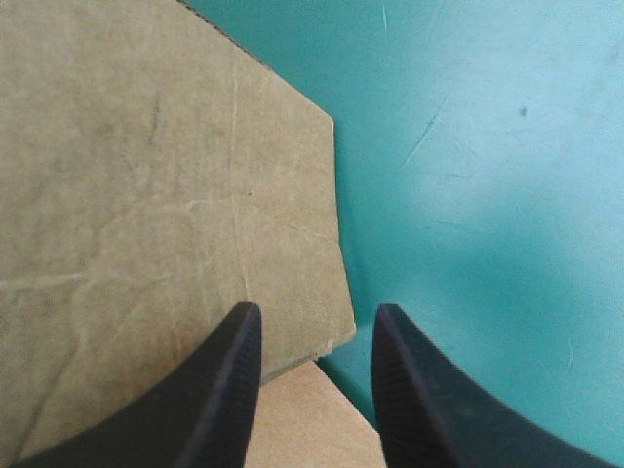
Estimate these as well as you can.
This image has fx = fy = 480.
In the wrist view, the vertical jog that puts the tool tip in line with the teal-green cover @ (x=487, y=146) is 0.025 m up.
Horizontally, the teal-green cover @ (x=487, y=146) is offset from the gripper to the right.
The along-axis distance from the fingertips to the teal-green cover @ (x=487, y=146) works out to 0.104 m.
